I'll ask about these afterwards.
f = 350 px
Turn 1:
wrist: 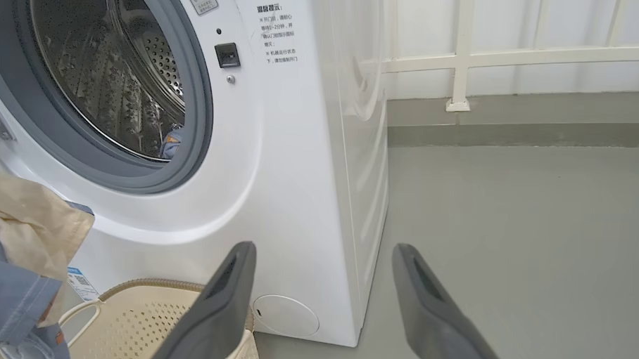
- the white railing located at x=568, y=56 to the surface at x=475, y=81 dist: 9 inches
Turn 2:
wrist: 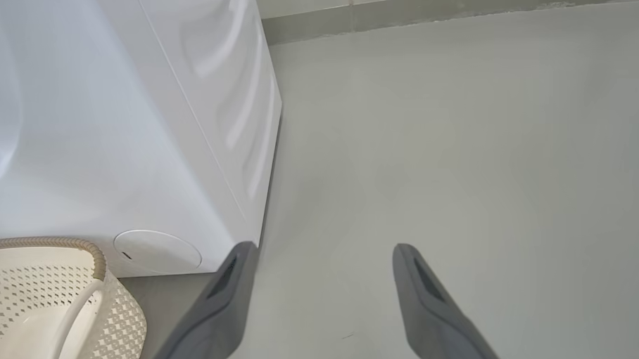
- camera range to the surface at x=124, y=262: 17 inches
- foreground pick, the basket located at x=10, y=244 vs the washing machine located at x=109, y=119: the washing machine
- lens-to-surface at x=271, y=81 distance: 24 inches
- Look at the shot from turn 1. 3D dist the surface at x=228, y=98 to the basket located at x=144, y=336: 18 inches
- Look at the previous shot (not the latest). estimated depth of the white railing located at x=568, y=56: 35 inches
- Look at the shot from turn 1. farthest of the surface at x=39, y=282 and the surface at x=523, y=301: the surface at x=523, y=301
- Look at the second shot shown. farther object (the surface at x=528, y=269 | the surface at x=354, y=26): the surface at x=354, y=26
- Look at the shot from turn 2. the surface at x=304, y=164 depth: 23 inches
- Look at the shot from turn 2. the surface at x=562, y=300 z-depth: 14 inches
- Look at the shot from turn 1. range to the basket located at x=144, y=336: 22 inches
